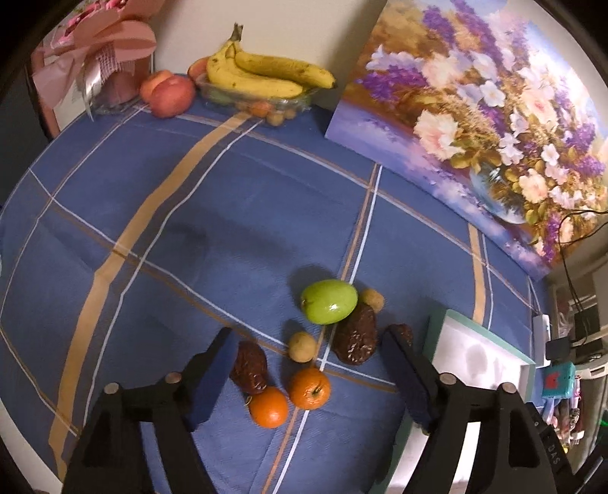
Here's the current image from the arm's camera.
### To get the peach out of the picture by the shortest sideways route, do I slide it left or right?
Left.

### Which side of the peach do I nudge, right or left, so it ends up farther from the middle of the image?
Right.

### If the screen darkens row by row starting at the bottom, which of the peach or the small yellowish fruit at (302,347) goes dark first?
The small yellowish fruit.

